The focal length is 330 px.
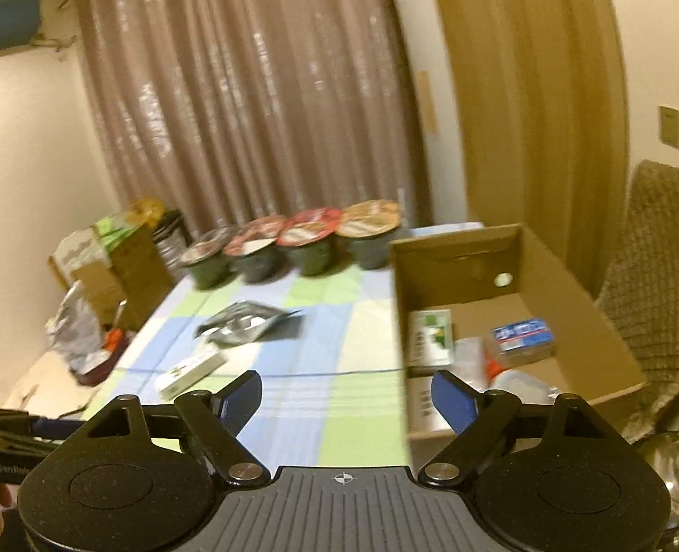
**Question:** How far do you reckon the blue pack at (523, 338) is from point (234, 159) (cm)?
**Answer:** 153.6 centimetres.

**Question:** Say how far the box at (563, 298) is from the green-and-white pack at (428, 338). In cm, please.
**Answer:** 18.5 centimetres.

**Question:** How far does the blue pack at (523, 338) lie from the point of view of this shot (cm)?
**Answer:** 38.1 centimetres.

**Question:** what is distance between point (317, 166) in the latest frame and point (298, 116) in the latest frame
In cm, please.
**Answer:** 27.1 centimetres.

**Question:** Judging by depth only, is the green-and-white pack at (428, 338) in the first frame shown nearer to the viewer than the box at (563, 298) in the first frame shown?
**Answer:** No.

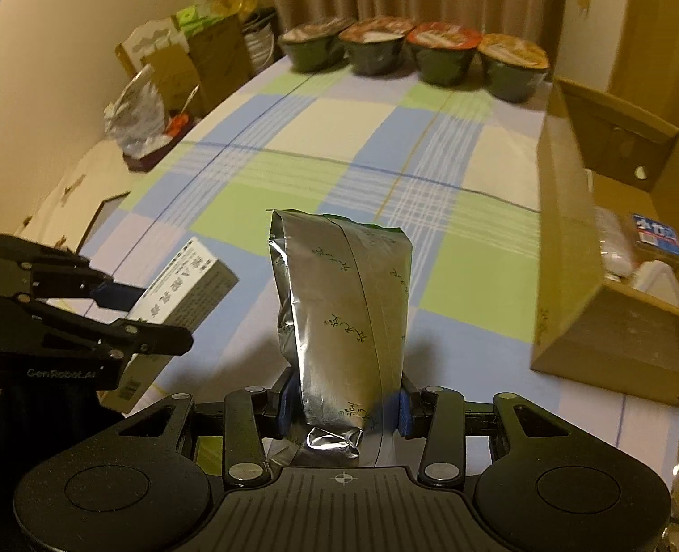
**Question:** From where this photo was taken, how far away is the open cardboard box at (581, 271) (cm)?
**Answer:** 15.1 centimetres.

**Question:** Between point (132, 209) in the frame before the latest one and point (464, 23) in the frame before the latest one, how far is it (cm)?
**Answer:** 183.4 centimetres.

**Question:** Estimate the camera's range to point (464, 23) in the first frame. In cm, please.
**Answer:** 54.4 centimetres.

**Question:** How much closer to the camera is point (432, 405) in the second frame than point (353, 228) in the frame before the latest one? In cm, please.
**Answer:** 57.4 centimetres.

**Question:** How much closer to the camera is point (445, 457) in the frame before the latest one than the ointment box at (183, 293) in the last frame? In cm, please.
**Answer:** 12.0 centimetres.

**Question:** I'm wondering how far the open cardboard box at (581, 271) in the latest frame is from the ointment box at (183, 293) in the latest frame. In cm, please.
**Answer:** 22.5 centimetres.

